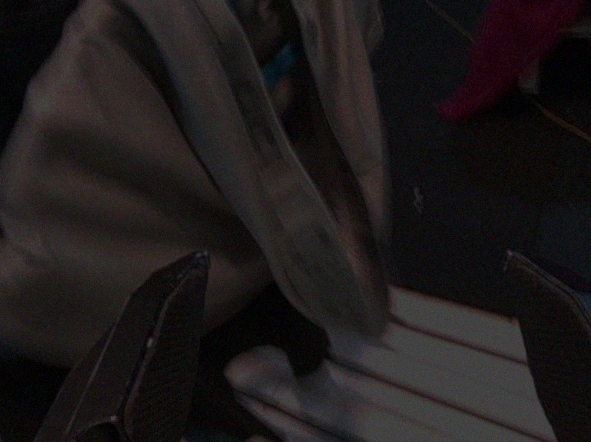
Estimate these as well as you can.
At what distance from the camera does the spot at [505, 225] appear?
~1.012 m
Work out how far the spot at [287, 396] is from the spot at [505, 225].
~0.554 m
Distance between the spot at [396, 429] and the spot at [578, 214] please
~0.570 m
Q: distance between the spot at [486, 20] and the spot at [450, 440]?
~0.899 m
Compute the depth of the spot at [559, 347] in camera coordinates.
~0.087 m
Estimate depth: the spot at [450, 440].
~0.781 m
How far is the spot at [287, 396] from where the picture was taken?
~0.894 m
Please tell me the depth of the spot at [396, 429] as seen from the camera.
~0.811 m
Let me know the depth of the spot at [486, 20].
~1.111 m
